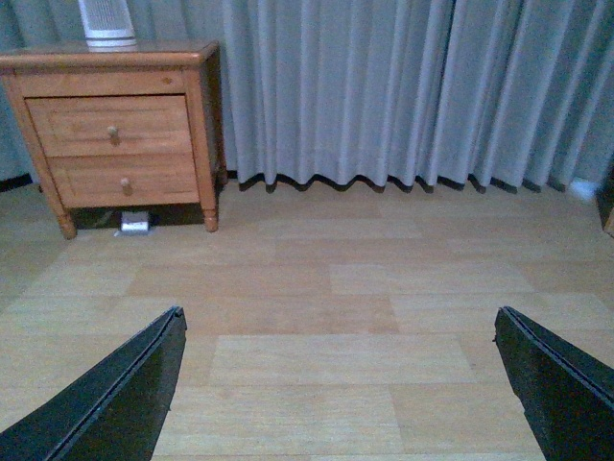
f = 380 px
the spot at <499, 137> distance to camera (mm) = 1295
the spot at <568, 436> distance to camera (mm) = 77
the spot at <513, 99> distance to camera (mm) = 1231
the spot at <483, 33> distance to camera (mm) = 1129
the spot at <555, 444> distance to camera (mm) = 80
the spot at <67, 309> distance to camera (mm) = 881
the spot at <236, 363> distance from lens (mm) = 753
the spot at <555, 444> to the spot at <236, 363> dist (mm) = 731
